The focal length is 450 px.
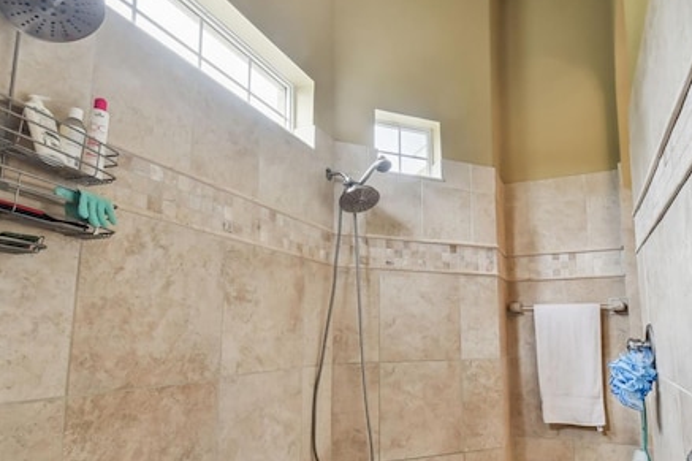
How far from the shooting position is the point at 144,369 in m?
1.35

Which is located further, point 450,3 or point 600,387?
point 450,3

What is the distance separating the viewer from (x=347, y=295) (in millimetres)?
2277

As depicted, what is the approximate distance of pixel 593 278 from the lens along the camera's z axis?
101 inches

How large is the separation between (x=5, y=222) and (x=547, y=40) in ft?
10.2

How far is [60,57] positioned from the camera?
1.25 metres

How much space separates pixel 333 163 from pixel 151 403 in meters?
1.43

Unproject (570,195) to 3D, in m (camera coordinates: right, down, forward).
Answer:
(1.45, -0.22, 2.72)

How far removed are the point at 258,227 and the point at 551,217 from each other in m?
1.90

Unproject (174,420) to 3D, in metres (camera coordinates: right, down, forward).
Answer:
(-0.51, 0.59, 1.41)

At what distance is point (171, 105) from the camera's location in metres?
1.55

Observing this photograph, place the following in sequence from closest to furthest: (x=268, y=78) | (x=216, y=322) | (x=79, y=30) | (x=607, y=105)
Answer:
(x=79, y=30) < (x=216, y=322) < (x=268, y=78) < (x=607, y=105)

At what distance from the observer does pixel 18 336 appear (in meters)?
1.08

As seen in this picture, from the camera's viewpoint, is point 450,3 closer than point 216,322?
No

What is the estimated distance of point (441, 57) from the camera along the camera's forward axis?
2.74 meters

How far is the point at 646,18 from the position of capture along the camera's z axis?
1.41 m

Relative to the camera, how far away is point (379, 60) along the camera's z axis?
2.60 metres

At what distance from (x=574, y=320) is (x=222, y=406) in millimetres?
2017

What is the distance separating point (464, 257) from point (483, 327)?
410 mm

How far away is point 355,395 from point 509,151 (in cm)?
189

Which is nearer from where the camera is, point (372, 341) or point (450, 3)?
point (372, 341)

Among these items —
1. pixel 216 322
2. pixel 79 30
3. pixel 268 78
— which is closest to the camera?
pixel 79 30

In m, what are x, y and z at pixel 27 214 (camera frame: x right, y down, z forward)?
(-0.66, -0.03, 1.06)
